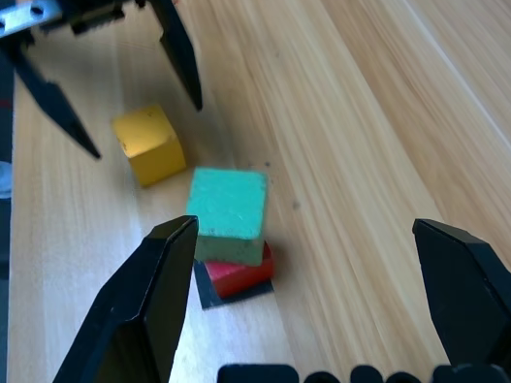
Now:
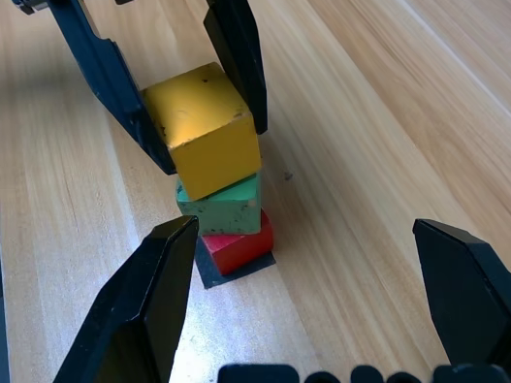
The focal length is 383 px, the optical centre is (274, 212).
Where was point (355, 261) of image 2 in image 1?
[351, 298]
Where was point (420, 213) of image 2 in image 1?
hidden
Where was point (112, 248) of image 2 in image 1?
[118, 259]
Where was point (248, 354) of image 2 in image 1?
hidden
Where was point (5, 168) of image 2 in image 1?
[23, 166]
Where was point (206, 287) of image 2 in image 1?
[203, 308]
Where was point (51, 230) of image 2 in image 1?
[61, 234]
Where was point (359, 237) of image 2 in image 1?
[358, 274]
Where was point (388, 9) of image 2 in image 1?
[413, 43]
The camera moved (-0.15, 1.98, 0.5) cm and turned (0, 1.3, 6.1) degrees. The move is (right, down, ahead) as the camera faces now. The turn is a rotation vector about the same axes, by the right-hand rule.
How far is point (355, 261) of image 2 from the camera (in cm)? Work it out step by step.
Match in image 1: (351, 298)
Lens distortion: small
Corrected for the turn = (351, 298) rotated by (0, -1.3, -6.1) degrees = (351, 289)
Disparity in y = 289 - 261 = 28 px
Pixels from centre = 289 - 212 = 77 px
Depth = (focal length · move down - pixels from centre · move ahead) / disparity = (383 · 1.98 - 77 · 0.5) / 28 = (758.34 - 38.5) / 28 = 719.84 / 28 = 25.7 cm
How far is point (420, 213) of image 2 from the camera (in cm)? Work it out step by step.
Match in image 1: hidden, so can't triangulate
Depth ≈ 26.7 cm
